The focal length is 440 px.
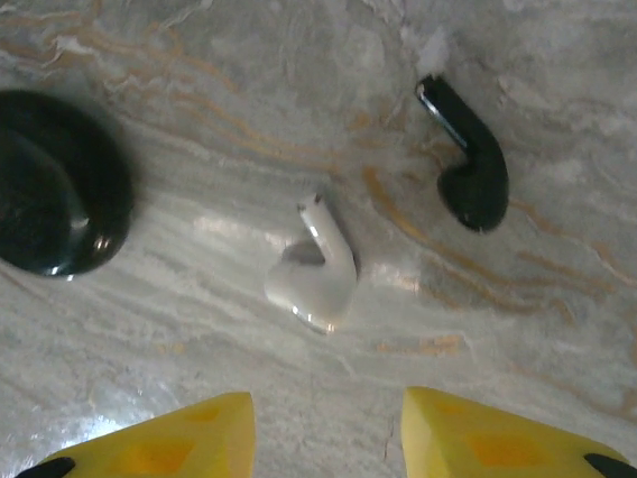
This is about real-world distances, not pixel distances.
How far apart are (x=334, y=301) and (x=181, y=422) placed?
0.051m

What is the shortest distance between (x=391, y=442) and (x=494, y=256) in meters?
0.071

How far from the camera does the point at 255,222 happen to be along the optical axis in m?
0.114

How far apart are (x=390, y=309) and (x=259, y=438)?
74 millimetres

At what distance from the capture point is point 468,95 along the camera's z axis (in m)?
0.088

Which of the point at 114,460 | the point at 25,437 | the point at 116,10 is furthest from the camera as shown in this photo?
the point at 25,437

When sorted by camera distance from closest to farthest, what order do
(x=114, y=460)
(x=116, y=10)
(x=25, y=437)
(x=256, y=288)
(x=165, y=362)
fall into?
(x=114, y=460) < (x=116, y=10) < (x=256, y=288) < (x=165, y=362) < (x=25, y=437)

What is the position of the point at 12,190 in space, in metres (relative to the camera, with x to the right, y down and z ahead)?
(-0.074, -0.012, 0.106)

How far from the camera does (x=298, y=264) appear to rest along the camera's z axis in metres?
0.115

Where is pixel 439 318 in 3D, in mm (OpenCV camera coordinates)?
(31, 20, 111)

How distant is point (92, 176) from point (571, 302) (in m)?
0.117

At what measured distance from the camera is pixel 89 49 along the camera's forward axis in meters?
0.106

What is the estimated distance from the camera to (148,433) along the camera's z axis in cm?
7.2

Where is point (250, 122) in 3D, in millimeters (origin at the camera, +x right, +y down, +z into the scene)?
(-16, -27, 103)

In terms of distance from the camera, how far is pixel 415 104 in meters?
0.091

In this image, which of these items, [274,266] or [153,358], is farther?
[153,358]

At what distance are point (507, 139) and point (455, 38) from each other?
0.023 metres

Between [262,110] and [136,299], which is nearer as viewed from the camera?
[262,110]

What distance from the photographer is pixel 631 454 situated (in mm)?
113

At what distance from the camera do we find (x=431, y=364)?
118 millimetres

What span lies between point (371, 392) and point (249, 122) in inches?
3.26

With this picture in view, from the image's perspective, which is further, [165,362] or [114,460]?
[165,362]

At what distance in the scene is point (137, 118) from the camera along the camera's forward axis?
4.34 inches
